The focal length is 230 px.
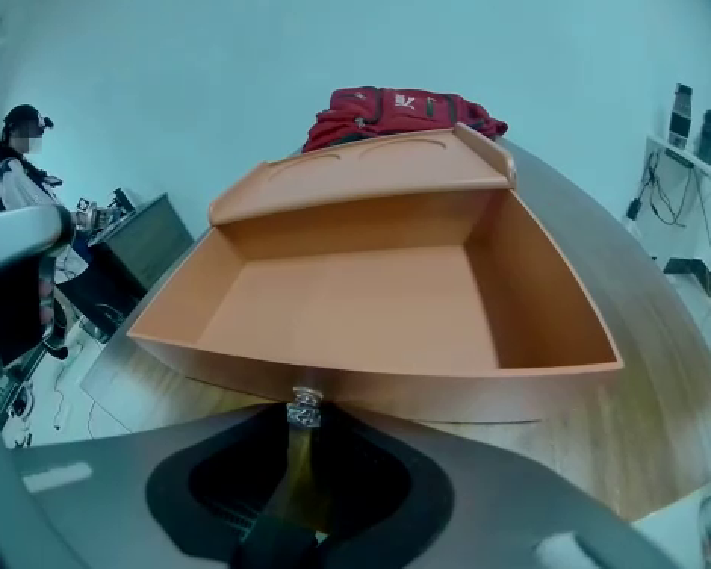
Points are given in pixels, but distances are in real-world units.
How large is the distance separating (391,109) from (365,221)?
511 mm

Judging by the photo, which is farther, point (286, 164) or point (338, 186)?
point (286, 164)

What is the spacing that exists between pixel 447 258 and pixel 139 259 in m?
1.421

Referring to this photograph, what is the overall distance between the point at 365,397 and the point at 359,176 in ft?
0.522

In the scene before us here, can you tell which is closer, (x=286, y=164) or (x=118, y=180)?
(x=286, y=164)

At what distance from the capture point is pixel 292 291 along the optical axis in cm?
16.8

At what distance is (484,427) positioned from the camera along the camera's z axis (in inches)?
4.50

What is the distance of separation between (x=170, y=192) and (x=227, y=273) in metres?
1.401

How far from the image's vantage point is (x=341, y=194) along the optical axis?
15.9cm

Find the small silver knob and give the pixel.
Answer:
(303, 407)

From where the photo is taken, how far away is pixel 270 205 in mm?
173

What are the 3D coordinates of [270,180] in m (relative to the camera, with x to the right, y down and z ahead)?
(-0.089, -0.114, 0.226)

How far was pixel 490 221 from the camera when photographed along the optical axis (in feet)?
0.529

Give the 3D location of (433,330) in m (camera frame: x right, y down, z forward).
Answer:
(0.049, 0.028, 0.140)

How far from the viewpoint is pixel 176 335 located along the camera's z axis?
0.135 meters

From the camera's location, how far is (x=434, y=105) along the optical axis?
509mm

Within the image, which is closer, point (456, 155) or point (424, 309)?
point (424, 309)

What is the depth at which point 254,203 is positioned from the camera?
0.183 metres
